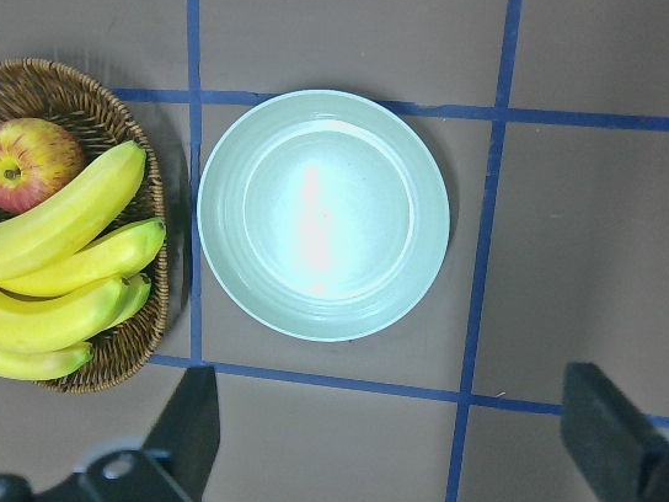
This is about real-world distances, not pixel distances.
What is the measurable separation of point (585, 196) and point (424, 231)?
12.3 centimetres

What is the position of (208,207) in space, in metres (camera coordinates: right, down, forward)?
(-0.099, -0.035, 0.455)

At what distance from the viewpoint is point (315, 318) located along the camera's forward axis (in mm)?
471

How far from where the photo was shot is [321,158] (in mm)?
444

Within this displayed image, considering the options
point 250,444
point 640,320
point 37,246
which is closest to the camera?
point 37,246

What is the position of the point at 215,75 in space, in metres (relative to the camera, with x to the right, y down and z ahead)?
(-0.093, -0.137, 0.449)

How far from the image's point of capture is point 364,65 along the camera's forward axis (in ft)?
1.403

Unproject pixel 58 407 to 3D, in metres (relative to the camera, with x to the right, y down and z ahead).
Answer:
(-0.265, 0.150, 0.560)

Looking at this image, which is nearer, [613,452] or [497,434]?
[613,452]

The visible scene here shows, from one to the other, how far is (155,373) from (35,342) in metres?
0.117

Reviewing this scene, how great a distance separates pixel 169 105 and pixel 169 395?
0.857 ft

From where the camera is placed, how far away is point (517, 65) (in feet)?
1.343

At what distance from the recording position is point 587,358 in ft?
1.508

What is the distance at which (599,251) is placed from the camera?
435mm

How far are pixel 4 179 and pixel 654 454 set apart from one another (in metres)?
0.445

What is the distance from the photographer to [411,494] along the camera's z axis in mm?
520

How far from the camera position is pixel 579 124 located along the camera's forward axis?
0.413 meters

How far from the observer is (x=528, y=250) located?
44.4 cm

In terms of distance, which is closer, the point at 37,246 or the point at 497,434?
the point at 37,246

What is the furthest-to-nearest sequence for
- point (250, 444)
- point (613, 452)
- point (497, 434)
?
point (250, 444) → point (497, 434) → point (613, 452)

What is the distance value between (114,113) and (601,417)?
0.411m

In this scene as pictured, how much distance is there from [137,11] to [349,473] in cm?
42.9

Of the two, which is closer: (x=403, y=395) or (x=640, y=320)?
(x=640, y=320)
